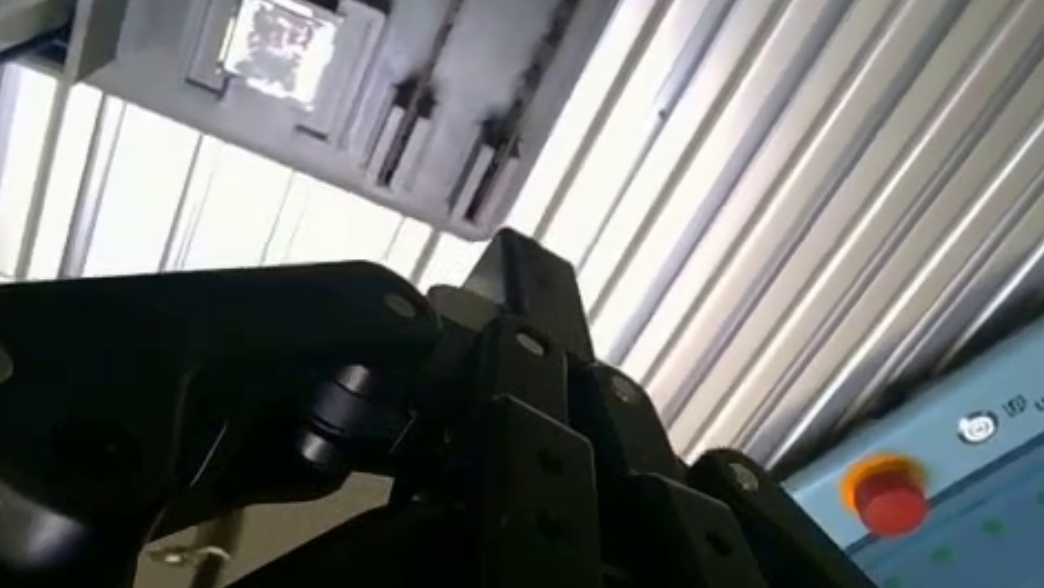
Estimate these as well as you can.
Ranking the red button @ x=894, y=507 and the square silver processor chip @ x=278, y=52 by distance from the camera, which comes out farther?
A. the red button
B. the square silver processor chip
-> A
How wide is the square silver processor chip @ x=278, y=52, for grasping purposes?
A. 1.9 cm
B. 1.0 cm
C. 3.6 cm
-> C
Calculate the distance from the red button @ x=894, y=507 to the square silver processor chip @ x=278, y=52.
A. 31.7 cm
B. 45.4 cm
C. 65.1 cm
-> A
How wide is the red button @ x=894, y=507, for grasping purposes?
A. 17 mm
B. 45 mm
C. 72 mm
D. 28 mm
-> D
